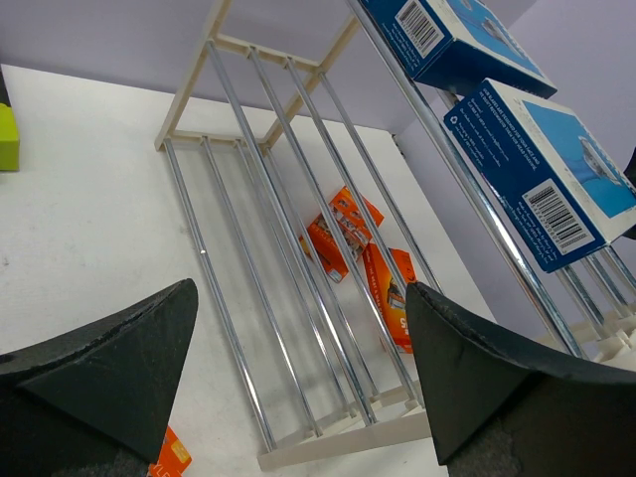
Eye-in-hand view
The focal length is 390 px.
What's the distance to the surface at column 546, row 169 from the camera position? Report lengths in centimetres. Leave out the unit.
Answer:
20.6
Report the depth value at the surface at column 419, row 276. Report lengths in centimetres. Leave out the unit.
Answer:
76.5
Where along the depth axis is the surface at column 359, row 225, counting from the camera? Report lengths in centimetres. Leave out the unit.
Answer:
69.7
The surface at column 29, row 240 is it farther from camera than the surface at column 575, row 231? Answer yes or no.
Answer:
yes
